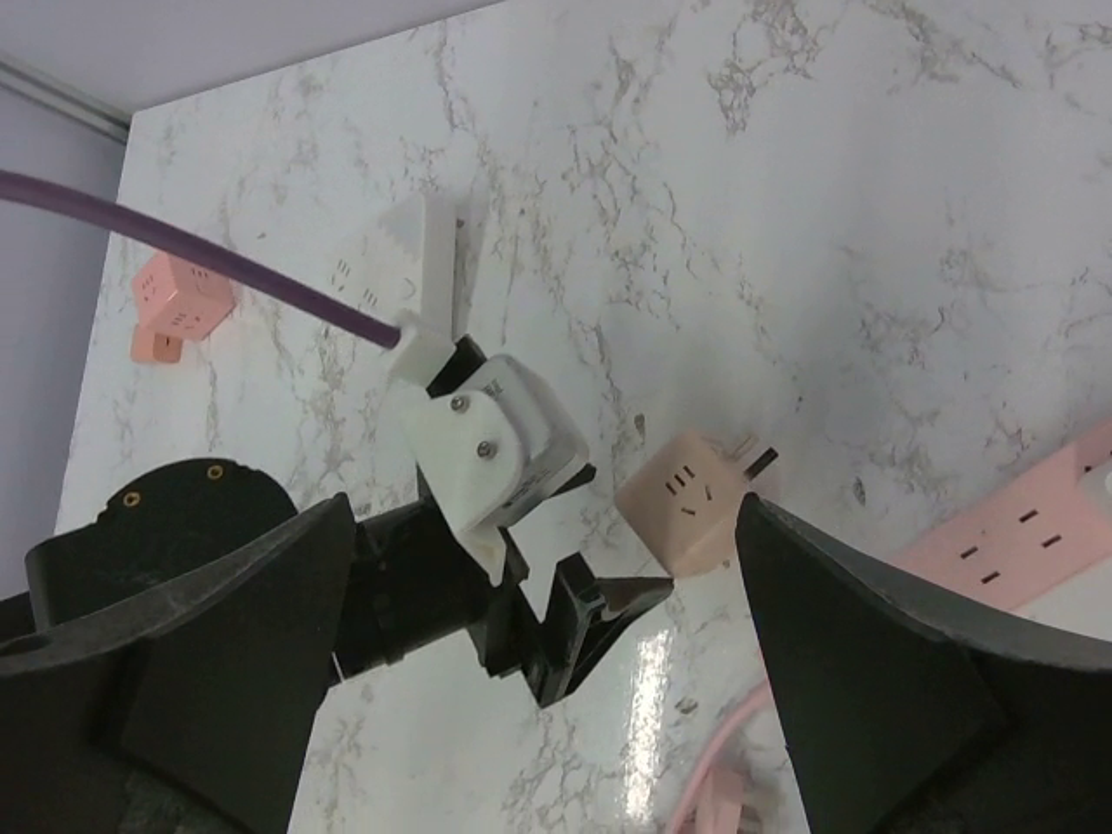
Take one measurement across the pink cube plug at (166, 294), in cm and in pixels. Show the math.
Actual size ~ 8.5 cm
Endpoints: (133, 282), (224, 315)
Size in the image = sqrt((224 - 133)**2 + (315 - 282)**2) = 97 px
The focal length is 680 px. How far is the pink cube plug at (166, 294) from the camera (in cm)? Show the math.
Depth = focal length * actual size / size in the image = 680 * 8.5 / 97 = 59.6 cm
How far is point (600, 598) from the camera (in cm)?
23.5
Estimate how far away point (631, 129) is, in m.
0.45
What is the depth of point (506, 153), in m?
0.50
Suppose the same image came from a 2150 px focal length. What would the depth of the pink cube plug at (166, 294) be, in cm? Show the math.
Depth = focal length * actual size / size in the image = 2150 * 8.5 / 97 = 188.4 cm
